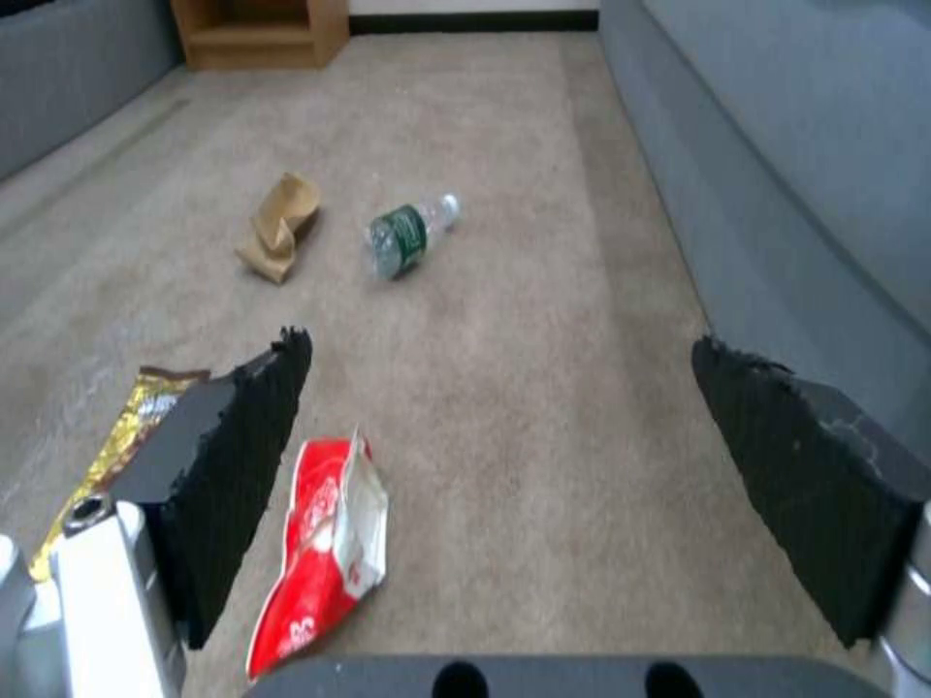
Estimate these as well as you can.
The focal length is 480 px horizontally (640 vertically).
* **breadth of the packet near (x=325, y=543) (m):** 0.087
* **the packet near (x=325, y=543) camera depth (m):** 0.363
